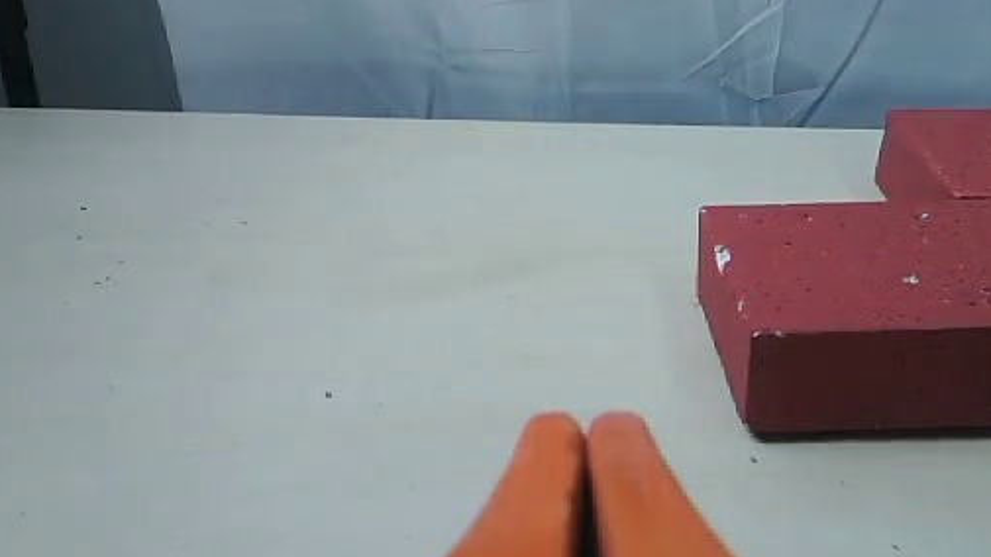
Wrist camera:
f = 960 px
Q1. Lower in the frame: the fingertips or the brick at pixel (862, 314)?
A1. The fingertips.

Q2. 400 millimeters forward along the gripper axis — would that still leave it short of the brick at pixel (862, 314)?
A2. No.

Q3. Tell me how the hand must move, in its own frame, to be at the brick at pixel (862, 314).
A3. Right 4.5 inches; down 3.7 inches; forward 9.9 inches.

